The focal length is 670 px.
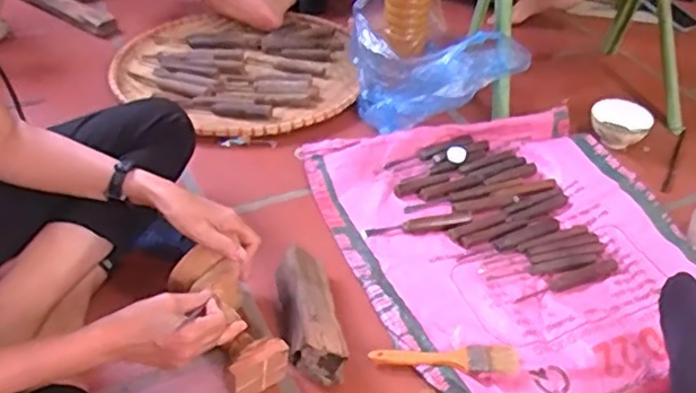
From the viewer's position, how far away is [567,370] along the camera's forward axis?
0.792m

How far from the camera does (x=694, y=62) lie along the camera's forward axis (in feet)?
4.638

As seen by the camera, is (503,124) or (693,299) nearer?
(693,299)

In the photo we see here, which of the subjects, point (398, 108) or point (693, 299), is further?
point (398, 108)

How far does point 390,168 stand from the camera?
1.109 meters

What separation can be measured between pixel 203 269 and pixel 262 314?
115 millimetres

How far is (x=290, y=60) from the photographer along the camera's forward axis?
1.386 metres

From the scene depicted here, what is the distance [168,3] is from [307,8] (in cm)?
30.6

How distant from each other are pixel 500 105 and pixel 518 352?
537mm

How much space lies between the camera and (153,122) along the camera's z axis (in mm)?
923

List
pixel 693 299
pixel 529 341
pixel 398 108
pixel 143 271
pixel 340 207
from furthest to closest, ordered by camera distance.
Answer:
pixel 398 108, pixel 340 207, pixel 143 271, pixel 529 341, pixel 693 299

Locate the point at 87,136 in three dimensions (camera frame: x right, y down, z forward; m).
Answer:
(-0.334, -0.077, 0.901)

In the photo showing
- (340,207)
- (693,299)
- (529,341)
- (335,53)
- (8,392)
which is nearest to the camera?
(8,392)

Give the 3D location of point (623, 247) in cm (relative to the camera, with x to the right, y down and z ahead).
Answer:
(40.9, 7.6, 95.8)

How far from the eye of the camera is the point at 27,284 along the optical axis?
2.575 ft

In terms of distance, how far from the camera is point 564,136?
45.71 inches

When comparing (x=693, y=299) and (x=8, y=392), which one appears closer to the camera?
(x=8, y=392)

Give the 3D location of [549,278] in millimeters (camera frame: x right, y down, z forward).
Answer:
(285, 115, 917)

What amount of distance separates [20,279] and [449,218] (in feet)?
1.885

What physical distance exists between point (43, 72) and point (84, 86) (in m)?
0.106

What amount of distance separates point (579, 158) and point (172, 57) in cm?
81.8

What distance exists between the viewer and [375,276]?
3.035 feet

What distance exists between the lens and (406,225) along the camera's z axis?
1.010 metres
